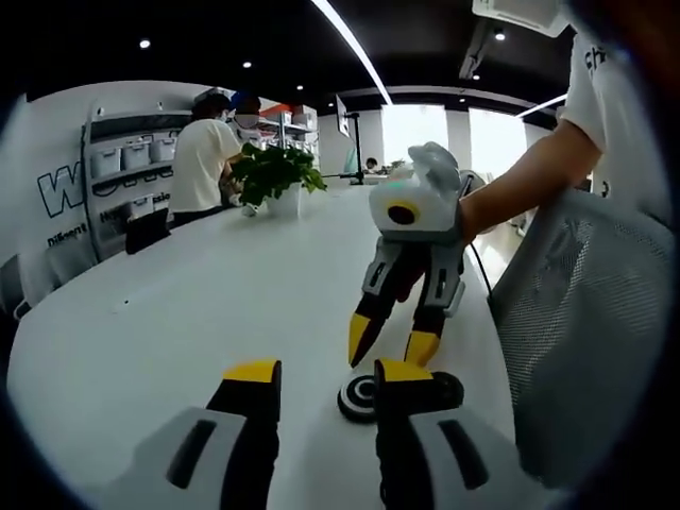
The segment joining the surface at column 459, row 147 and the surface at column 341, row 240 has a length of 5758 millimeters.
Measured in 3D, the distance from the surface at column 508, row 274 to the surface at column 469, row 100 is 6188 millimeters.
The camera is separated from the surface at column 302, row 303 by 302 millimeters.
The image puts the surface at column 341, row 240 at a depth of 535 millimeters.
